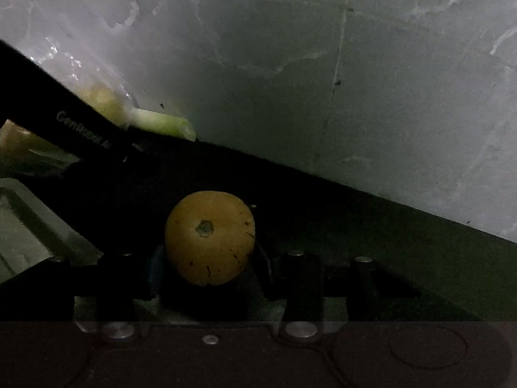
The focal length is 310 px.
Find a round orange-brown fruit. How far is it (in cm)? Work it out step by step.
Location: (210, 228)
Opposite edges: (210, 191), (210, 284)
Size in the image = 284 - 191 = 93 px
True size ≈ 4.1 cm
Depth = focal length · true size / size in the image = 310 · 4.1 / 93 = 13.7 cm
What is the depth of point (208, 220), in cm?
13.0
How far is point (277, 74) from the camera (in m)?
0.229
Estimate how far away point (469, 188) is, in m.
0.194
